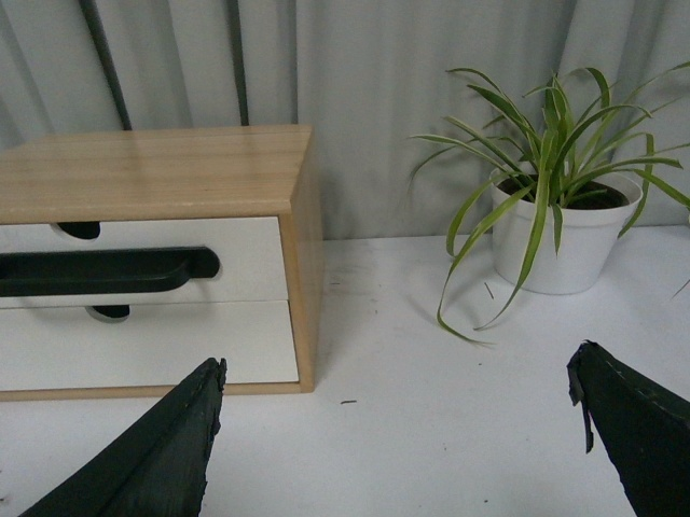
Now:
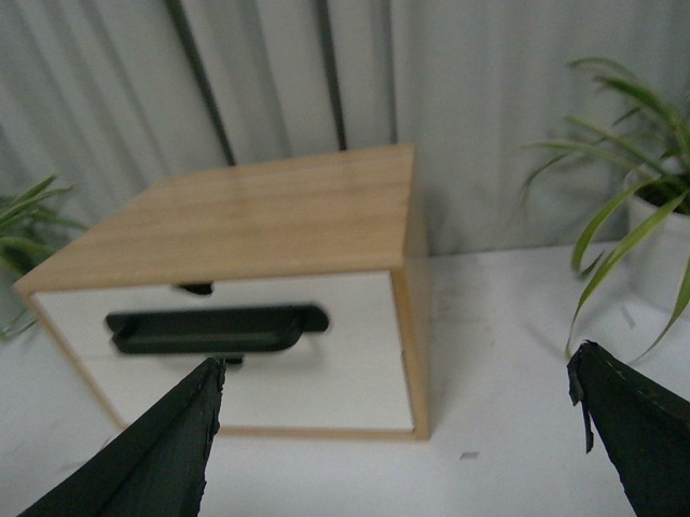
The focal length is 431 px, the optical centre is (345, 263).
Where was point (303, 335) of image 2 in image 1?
[192, 280]
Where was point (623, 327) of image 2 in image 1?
[485, 299]
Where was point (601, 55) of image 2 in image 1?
[473, 66]
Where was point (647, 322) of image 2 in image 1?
[502, 294]
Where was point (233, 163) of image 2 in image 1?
[129, 128]
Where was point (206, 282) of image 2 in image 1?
[91, 221]
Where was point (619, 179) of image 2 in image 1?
[487, 176]
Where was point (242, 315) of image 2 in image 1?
[130, 257]
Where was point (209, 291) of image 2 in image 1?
[95, 235]
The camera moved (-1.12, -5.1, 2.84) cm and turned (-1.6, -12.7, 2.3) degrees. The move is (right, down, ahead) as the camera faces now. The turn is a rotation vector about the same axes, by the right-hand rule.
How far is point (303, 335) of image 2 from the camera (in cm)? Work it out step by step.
Same point in image 1: (192, 280)
Lens distortion: small
With the camera's turn undone = (192, 280) rotated by (1.6, 12.7, -2.3) degrees = (294, 271)
Parallax in y = 271 - 335 = -64 px
Pixels from centre = 271 - 263 = 8 px
Depth = (focal length × move down - pixels from centre × move ahead) / parallax = (431 × (-5.1) - 8 × 2.84) / (-64) = (-2198.1 - 22.72) / (-64) = -2220.82 / (-64) = 34.7 cm
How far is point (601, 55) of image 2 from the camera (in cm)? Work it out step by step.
Same point in image 1: (473, 66)
Lens distortion: small
With the camera's turn undone = (473, 66) rotated by (1.6, 12.7, -2.3) degrees = (579, 24)
Parallax in y = 24 - 55 = -31 px
Pixels from centre = 24 - 263 = -239 px
Depth = (focal length × move down - pixels from centre × move ahead) / parallax = (431 × (-5.1) - (-239) × 2.84) / (-31) = (-2198.1 - (-678.76)) / (-31) = -1519.34 / (-31) = 49.0 cm
